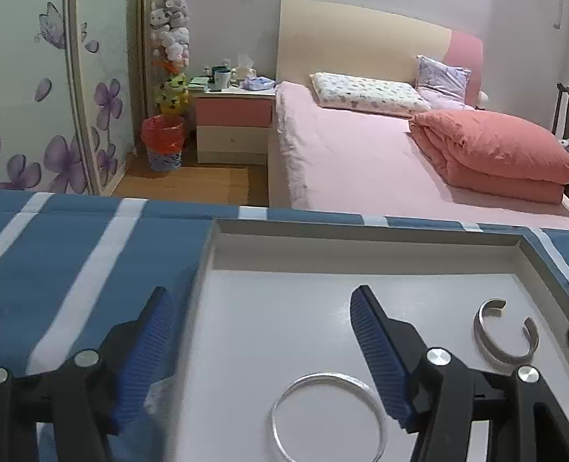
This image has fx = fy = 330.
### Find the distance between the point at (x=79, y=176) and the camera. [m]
about 1.300 m

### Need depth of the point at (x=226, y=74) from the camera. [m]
about 1.758 m

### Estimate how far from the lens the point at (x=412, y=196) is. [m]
about 1.034 m

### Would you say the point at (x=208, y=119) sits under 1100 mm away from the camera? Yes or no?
no

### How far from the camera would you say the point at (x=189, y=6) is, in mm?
about 1655 mm

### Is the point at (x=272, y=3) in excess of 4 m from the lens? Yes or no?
no

